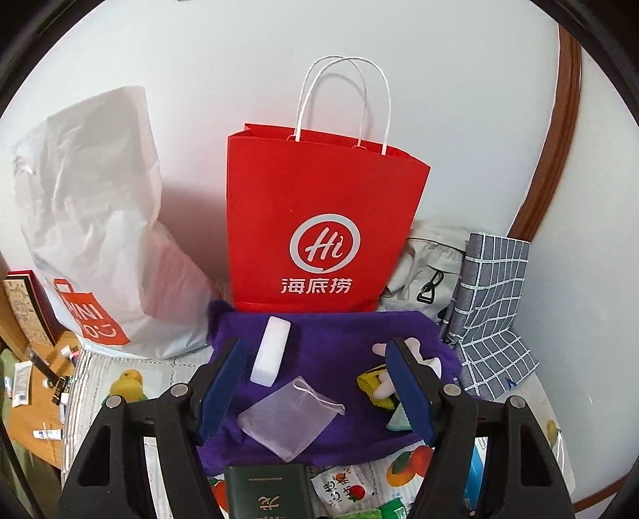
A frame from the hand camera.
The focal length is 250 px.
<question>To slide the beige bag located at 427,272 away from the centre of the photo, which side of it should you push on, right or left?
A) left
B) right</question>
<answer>A</answer>
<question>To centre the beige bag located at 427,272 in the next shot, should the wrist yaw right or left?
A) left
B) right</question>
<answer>B</answer>
